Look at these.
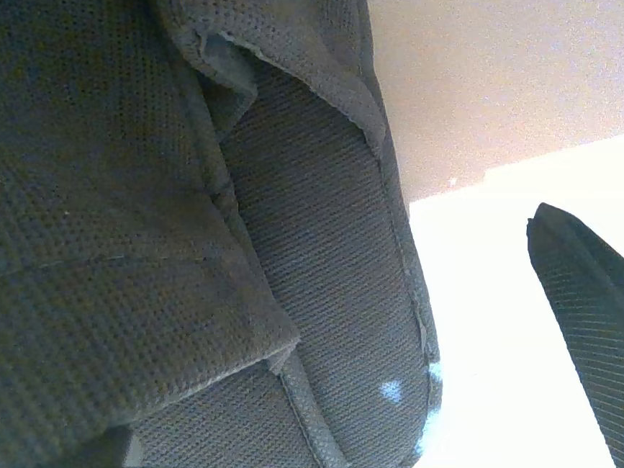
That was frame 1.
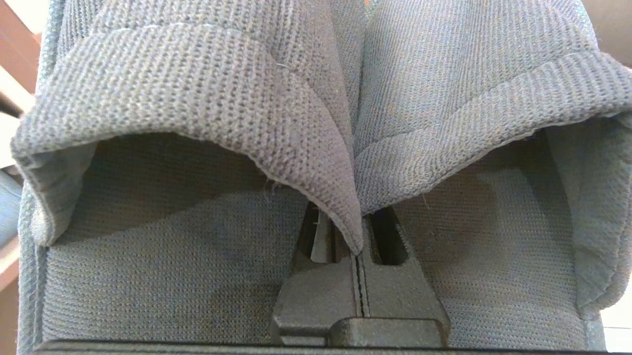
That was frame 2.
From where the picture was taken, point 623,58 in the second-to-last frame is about 17.8cm away.
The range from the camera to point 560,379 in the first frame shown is 27.5cm.
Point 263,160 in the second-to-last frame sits 13.4cm from the camera.
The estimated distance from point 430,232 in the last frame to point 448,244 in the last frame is 1.0cm.
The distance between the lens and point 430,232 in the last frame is 14.6cm.
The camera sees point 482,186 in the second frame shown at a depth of 15.3cm.
